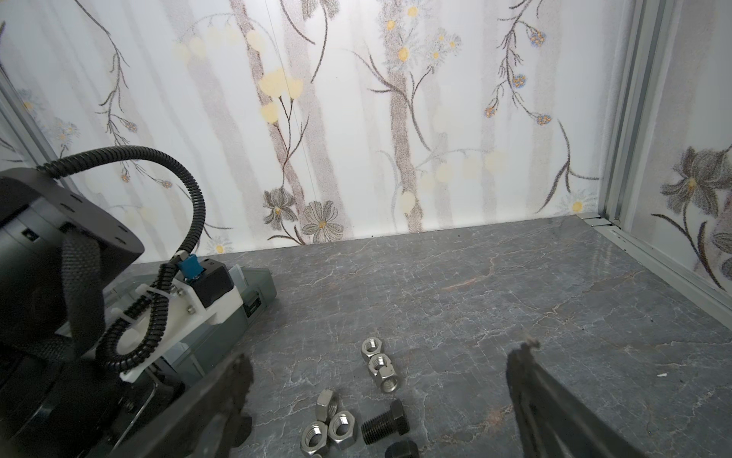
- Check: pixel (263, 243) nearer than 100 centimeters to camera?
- yes
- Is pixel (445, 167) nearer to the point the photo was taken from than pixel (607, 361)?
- no
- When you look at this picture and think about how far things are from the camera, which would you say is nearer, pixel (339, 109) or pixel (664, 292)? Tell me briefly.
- Pixel (664, 292), I think.
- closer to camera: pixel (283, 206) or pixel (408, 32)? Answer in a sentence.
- Pixel (408, 32) is closer.
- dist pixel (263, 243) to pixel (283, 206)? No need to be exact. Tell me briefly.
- Estimated: 11 centimeters.
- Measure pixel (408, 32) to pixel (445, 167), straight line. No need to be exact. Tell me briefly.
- Best guess: 24 centimeters.
